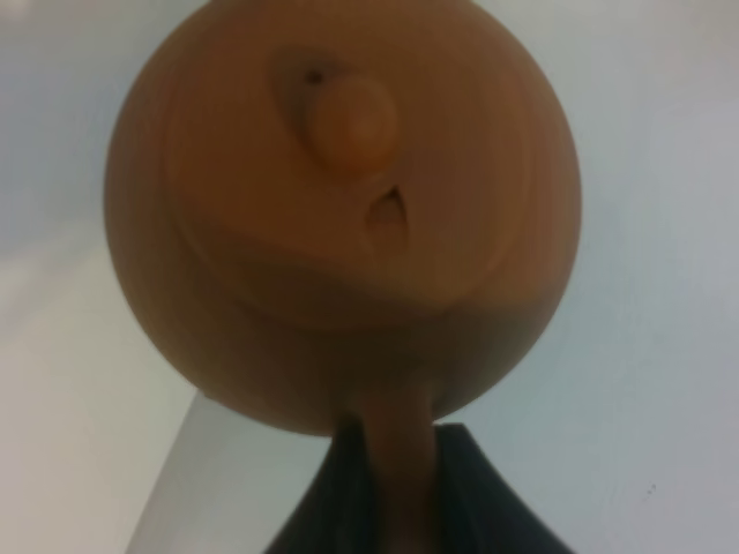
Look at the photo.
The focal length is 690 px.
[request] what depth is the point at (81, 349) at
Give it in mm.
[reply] About 292 mm
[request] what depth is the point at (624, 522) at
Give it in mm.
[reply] About 318 mm
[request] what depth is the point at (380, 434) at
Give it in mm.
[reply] About 103 mm
